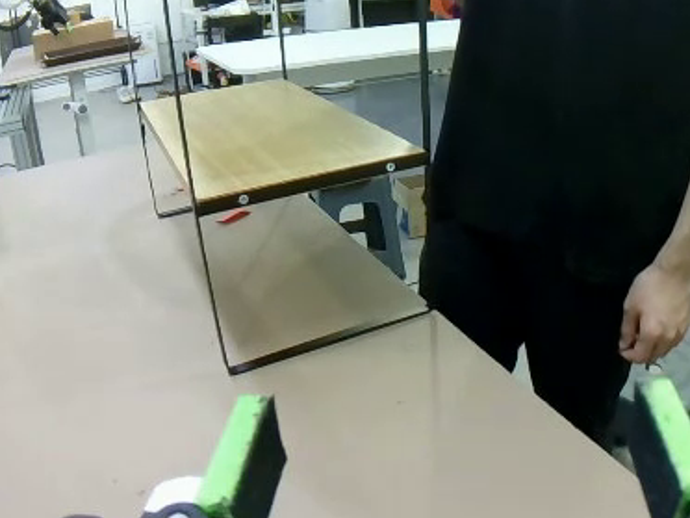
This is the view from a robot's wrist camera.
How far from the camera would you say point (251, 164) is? approx. 573 millimetres
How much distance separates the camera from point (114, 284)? approx. 741 millimetres
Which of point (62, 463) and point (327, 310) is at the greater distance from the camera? point (327, 310)
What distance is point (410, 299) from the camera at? approx. 670 millimetres
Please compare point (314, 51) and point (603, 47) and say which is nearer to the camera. point (603, 47)
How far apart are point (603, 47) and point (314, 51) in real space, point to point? approx. 1664 millimetres
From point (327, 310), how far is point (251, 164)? approx. 171 millimetres
